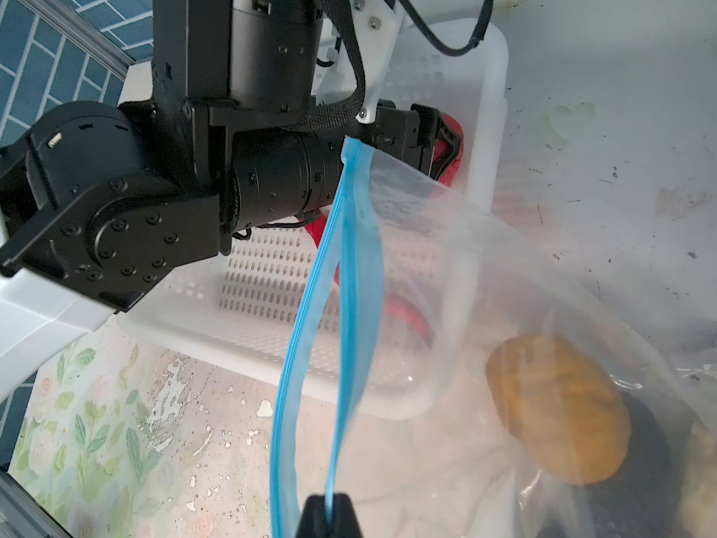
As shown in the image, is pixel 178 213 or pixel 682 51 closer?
pixel 178 213

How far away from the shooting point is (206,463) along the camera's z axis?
0.400m

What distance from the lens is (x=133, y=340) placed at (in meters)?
0.499

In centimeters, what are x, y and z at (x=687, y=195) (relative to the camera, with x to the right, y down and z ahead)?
(23.8, -4.9, 30.3)

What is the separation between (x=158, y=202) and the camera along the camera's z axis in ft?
0.471

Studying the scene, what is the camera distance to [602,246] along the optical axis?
1.029 feet

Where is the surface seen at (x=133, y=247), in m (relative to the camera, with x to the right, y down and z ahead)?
(-0.092, -0.008, 0.144)

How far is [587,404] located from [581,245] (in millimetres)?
126

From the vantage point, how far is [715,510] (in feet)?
0.715

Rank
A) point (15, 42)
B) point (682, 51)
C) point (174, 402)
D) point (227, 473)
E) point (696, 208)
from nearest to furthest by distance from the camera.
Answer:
point (696, 208) → point (682, 51) → point (227, 473) → point (174, 402) → point (15, 42)

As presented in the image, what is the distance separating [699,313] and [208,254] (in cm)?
32.5

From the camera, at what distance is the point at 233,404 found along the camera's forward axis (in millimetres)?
406

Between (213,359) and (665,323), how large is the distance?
34.0 cm

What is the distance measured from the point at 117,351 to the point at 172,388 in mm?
133

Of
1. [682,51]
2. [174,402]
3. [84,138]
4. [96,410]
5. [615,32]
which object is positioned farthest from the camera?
[96,410]

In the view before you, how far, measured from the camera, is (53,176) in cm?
13.1

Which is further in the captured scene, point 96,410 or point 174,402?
point 96,410

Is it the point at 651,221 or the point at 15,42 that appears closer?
the point at 651,221

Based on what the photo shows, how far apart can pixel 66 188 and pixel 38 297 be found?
4.2cm

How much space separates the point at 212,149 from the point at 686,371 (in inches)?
12.88

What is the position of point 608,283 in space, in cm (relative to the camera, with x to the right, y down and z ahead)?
(18.8, 1.2, 30.5)

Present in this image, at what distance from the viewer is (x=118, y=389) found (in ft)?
1.598

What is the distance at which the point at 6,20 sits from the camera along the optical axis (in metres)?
0.561
